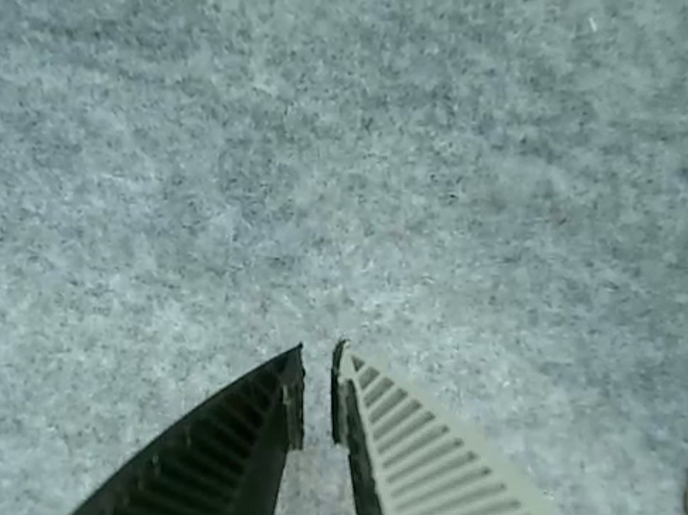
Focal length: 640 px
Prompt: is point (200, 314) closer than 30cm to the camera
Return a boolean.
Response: true

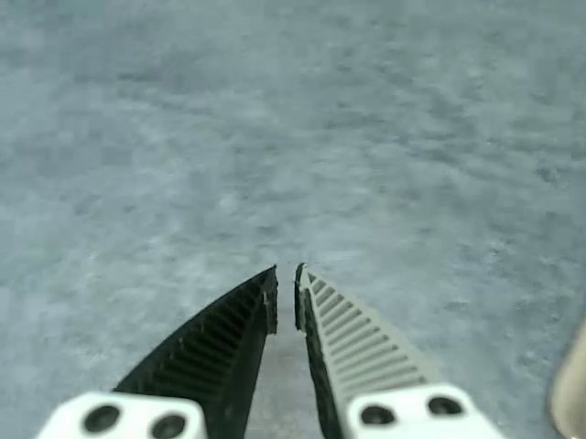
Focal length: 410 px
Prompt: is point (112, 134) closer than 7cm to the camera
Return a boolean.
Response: false

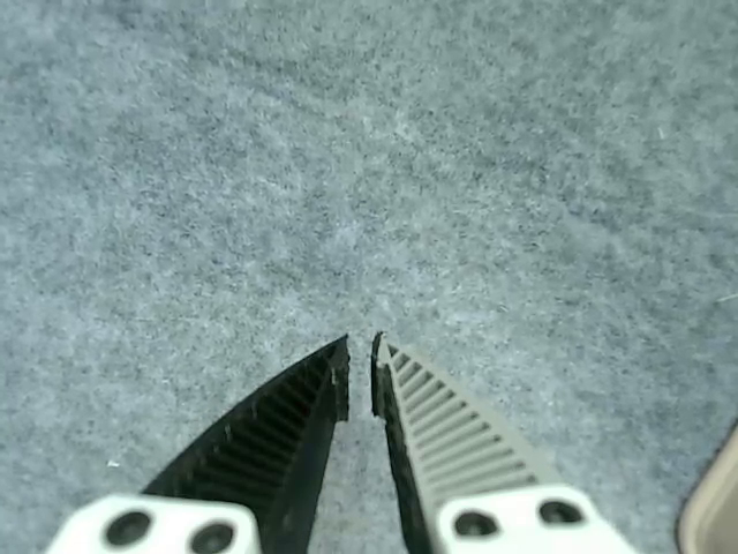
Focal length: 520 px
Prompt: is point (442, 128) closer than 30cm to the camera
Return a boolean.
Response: true

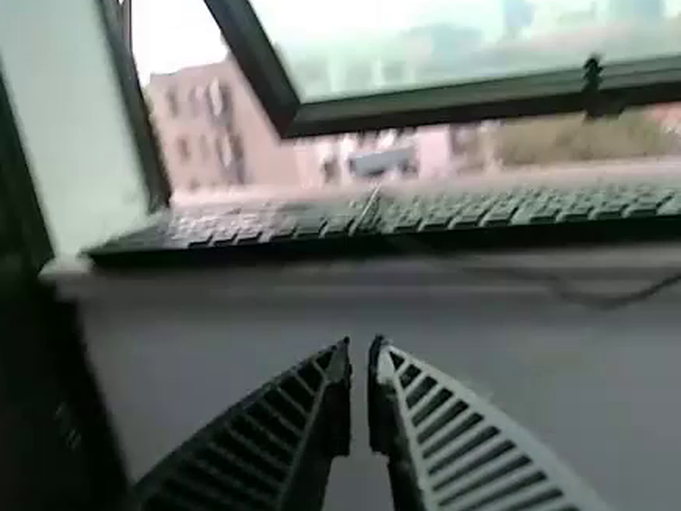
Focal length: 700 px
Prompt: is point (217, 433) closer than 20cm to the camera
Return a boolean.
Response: true

